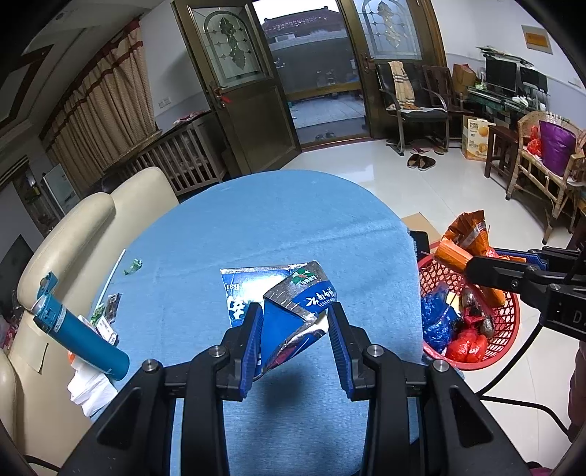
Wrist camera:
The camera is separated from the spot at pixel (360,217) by 428 mm.
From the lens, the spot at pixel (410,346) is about 230 mm away.
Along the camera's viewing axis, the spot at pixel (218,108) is 1485 mm out.
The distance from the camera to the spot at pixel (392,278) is 308 mm.
